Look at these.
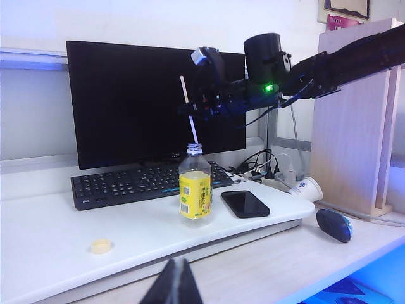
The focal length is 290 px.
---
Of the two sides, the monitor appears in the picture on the left.
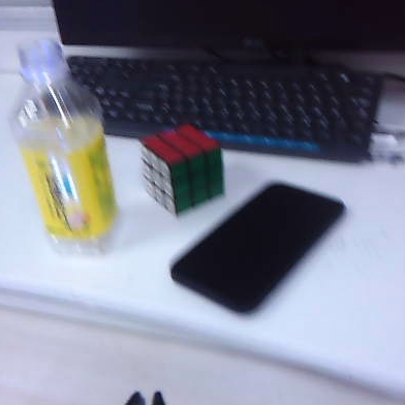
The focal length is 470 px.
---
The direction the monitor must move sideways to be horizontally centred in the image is left.
